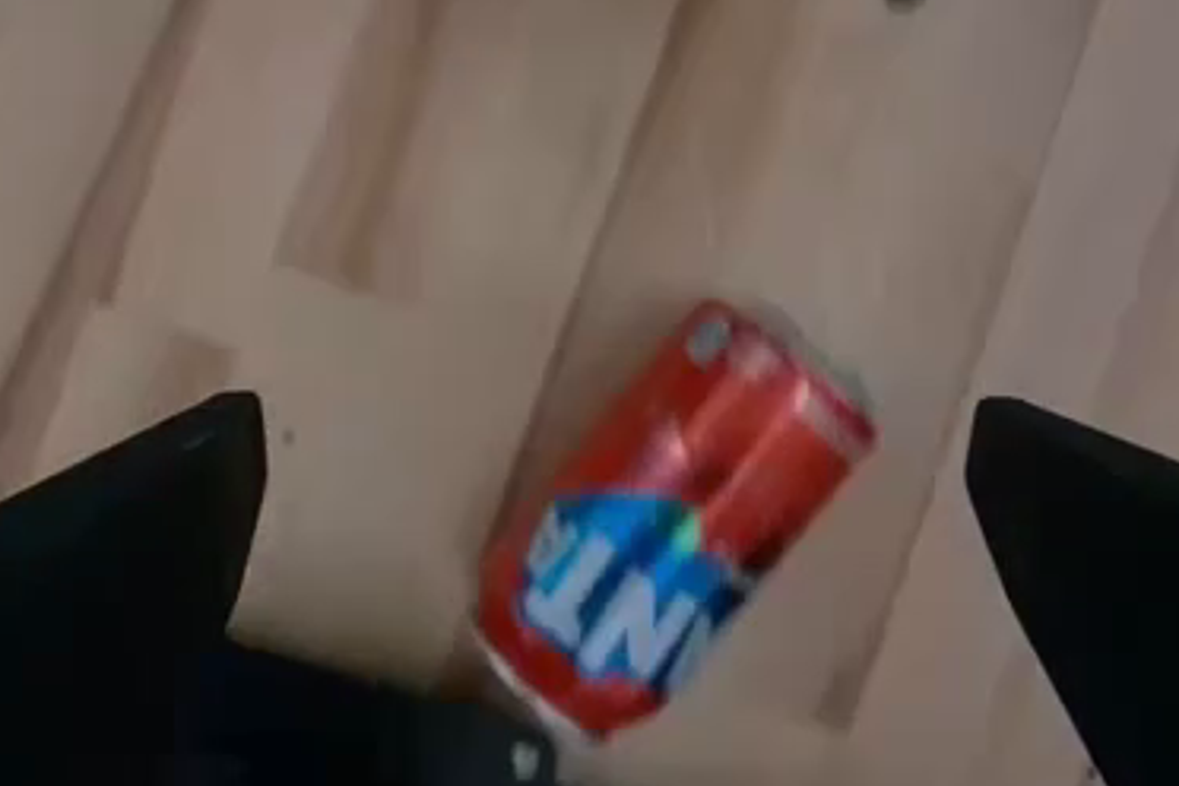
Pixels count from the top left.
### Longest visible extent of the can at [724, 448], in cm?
12.0 cm

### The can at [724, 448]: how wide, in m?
0.060 m

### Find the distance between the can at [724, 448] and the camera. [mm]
269 mm

